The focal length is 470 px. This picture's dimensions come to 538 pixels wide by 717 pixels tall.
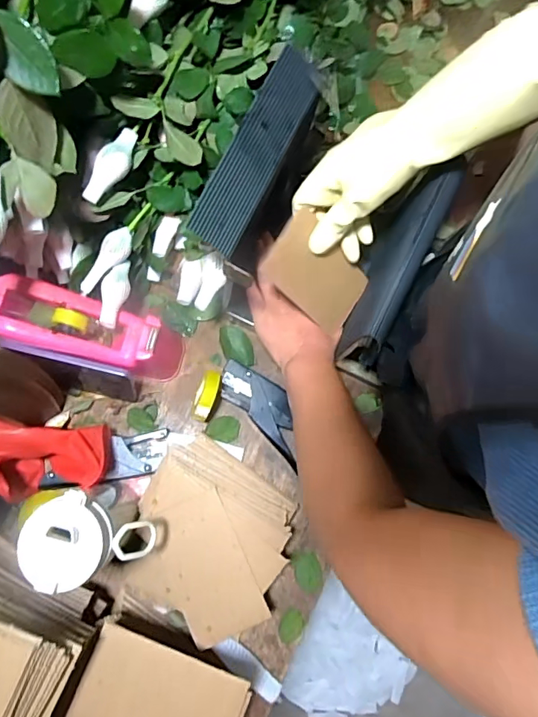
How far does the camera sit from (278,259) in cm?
48.7

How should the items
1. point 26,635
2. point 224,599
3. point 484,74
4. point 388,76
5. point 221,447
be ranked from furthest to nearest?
point 388,76 > point 221,447 > point 224,599 > point 484,74 > point 26,635

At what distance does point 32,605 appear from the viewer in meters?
0.390

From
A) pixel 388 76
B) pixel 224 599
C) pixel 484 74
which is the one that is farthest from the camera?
pixel 388 76

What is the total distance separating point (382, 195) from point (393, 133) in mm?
52

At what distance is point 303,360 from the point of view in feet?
1.685

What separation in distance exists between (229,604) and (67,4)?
57.5cm

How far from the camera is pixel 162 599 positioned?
1.738ft

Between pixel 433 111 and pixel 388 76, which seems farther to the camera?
pixel 388 76

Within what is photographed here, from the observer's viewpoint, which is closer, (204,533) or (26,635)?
(26,635)

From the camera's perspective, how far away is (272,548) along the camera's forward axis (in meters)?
0.492

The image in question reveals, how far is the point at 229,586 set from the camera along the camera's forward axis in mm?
488

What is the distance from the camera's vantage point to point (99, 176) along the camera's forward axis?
0.458 metres

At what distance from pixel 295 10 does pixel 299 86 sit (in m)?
0.222

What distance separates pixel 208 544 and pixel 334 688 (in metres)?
0.915

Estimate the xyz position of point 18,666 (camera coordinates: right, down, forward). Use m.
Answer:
(-0.171, 0.208, 0.311)

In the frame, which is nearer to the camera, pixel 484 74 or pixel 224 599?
pixel 484 74

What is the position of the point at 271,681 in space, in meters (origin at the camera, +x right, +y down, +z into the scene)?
(-0.001, 0.348, 0.523)

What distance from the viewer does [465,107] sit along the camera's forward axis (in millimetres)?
403

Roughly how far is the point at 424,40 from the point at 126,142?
1.610 ft

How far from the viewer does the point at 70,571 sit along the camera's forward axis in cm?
36.0

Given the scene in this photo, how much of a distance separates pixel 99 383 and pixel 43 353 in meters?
0.087

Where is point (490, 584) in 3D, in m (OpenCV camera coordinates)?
(0.102, 0.106, 0.236)
